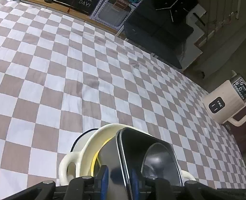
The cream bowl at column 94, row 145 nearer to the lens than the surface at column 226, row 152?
Yes.
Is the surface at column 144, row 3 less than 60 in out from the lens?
No.
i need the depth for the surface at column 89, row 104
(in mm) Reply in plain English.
In camera coordinates, the surface at column 89, row 104 has a depth of 345 mm.
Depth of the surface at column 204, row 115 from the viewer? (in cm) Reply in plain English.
The surface at column 204, row 115 is at a depth of 67.0 cm.
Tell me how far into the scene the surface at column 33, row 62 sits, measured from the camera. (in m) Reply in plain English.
Measured from the camera, the surface at column 33, row 62 is 0.329 m away.
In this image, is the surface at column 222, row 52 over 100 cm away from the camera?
Yes.
